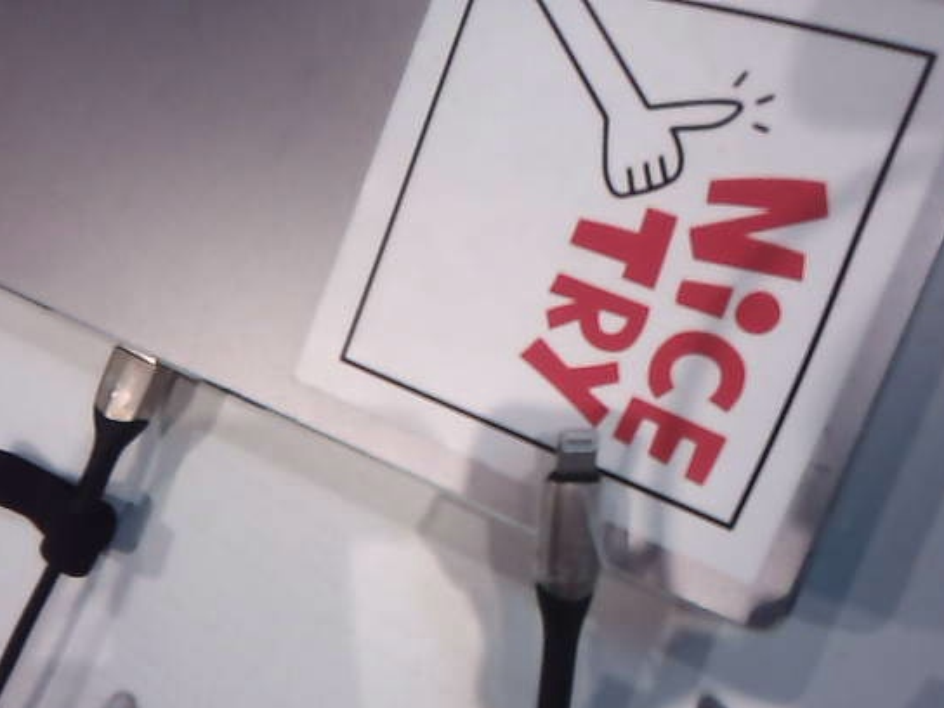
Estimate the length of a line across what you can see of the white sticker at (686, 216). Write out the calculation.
Actual size ≈ 9.0 cm
Edges: (401, 92), (879, 300)
Apparent size = √((879 - 401)² + (300 - 92)²) = 521 px
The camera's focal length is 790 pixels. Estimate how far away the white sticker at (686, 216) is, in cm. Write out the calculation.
Distance from the camera = focal length · actual size / apparent size = 790 · 9.0 / 521 = 13.6 cm
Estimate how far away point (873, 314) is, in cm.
11.7
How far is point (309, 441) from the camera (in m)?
0.173
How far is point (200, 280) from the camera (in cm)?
16.1
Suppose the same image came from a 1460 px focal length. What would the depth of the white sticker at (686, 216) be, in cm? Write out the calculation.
Distance from the camera = focal length · actual size / apparent size = 1460 · 9.0 / 521 = 25.2 cm
